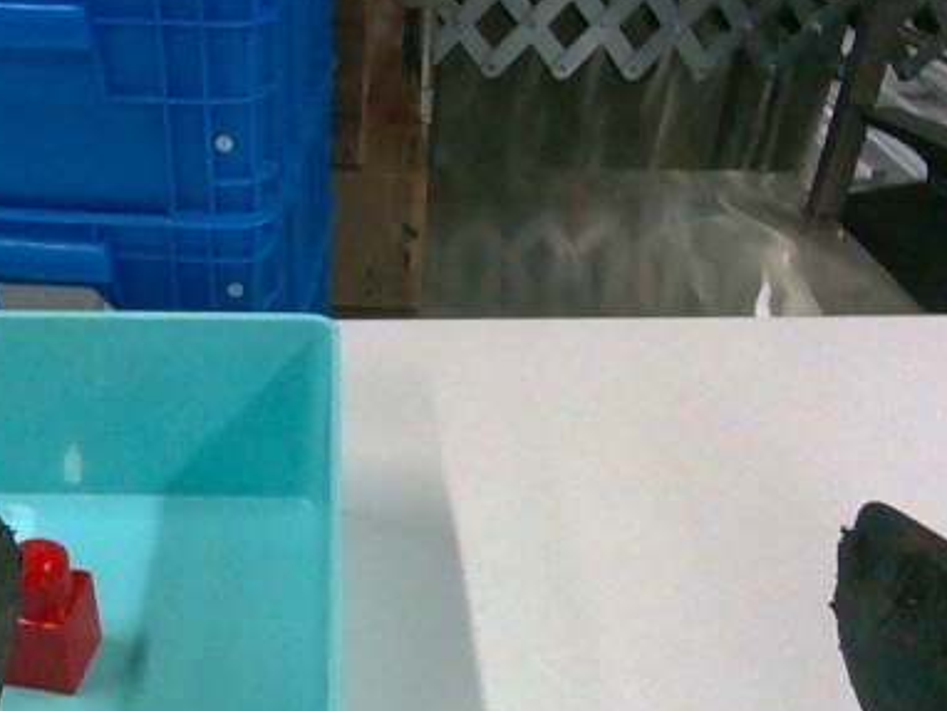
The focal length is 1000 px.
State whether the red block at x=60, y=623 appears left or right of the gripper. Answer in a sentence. Relative to my fingers, the red block at x=60, y=623 is on my left.
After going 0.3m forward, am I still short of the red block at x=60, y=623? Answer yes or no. No.
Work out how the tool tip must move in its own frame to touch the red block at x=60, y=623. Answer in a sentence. The TCP reaches the red block at x=60, y=623 after a tool-frame translation of 0.113m left, 0.209m down and 0.184m forward.
